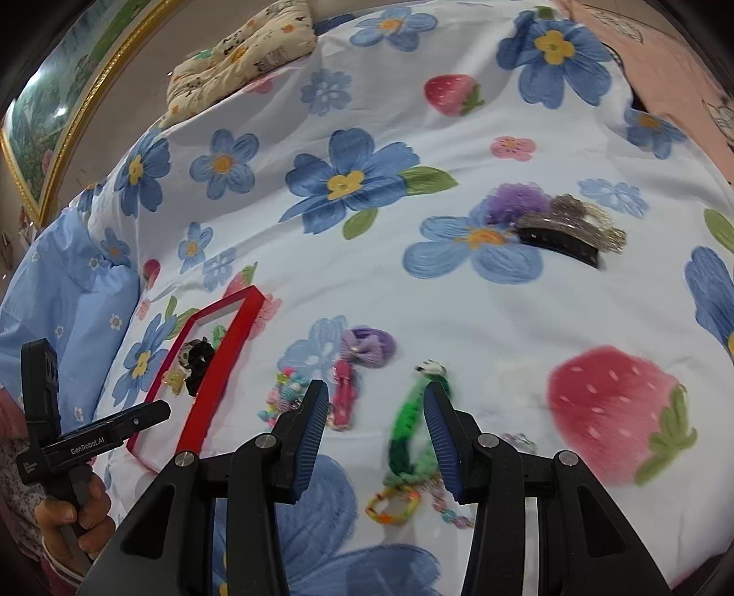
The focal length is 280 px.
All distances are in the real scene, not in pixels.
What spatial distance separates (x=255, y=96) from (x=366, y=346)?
578mm

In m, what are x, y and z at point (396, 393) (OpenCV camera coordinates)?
(0.018, 0.059, 0.209)

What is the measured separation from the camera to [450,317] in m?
0.230

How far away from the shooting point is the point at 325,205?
45.6cm

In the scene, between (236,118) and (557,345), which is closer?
(557,345)

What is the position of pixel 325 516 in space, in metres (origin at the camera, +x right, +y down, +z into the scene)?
(-0.032, 0.136, 0.153)

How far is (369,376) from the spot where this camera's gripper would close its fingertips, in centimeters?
10.2

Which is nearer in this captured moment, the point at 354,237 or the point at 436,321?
the point at 436,321

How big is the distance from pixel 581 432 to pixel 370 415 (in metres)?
0.150

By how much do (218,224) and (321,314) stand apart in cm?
46.9

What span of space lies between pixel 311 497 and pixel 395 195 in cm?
40.9

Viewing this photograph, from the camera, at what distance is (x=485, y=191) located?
0.339 m

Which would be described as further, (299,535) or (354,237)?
(354,237)

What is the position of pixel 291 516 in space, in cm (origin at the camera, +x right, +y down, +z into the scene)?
(-5.8, 14.4, 15.8)

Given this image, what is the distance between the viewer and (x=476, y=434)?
82 mm

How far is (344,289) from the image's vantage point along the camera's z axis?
1.029 feet

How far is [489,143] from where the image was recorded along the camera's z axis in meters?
0.390

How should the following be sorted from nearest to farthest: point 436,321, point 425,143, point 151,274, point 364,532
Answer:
point 364,532, point 436,321, point 425,143, point 151,274

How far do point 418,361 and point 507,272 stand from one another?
0.359ft

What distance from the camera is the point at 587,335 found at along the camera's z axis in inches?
6.42

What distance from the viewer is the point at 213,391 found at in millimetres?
282

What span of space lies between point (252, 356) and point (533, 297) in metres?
0.303

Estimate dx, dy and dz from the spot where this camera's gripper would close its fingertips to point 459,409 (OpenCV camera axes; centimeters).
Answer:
(5.7, 2.8, 4.9)

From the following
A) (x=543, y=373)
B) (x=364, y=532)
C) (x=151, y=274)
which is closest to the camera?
(x=364, y=532)

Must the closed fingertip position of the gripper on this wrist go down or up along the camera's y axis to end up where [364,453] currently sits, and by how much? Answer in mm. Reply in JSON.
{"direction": "down", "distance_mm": 60}

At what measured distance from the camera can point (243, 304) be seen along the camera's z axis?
355 mm

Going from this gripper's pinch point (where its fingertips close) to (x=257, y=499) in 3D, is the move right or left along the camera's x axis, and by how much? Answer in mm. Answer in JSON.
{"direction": "left", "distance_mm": 29}
